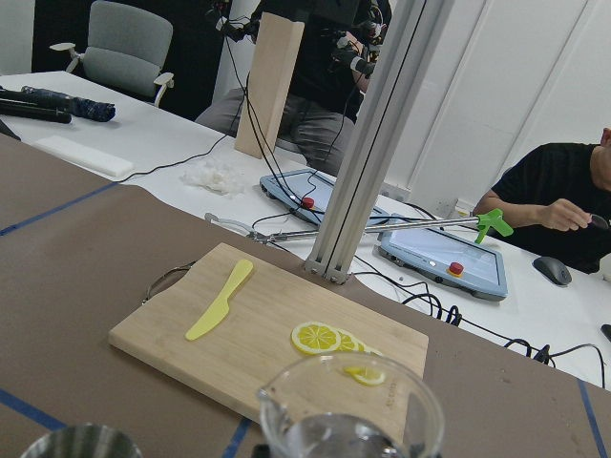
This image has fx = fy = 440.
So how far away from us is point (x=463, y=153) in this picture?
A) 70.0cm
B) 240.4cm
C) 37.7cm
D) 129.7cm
B
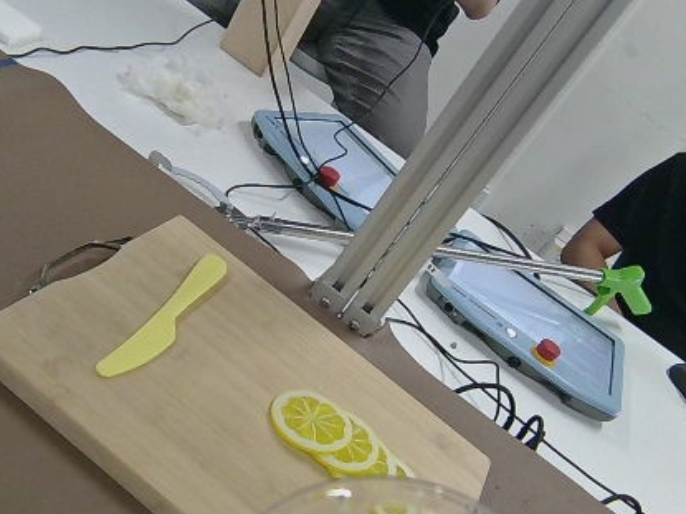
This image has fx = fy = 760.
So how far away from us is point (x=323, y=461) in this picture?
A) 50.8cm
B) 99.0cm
A
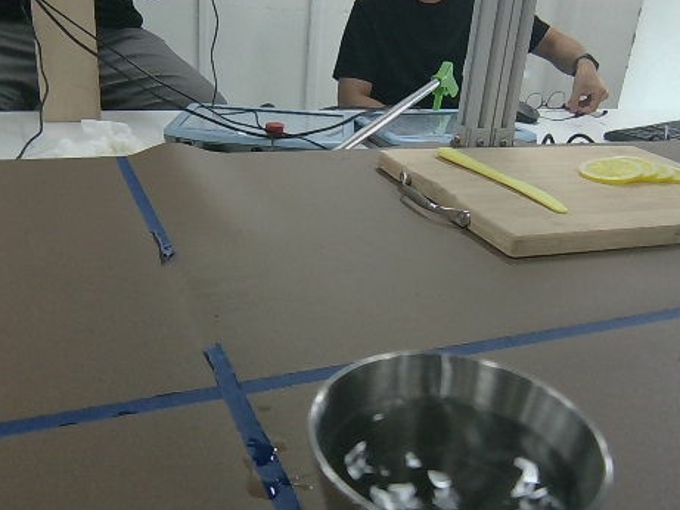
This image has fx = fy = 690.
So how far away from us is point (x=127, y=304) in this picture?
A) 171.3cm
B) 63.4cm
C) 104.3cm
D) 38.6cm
D
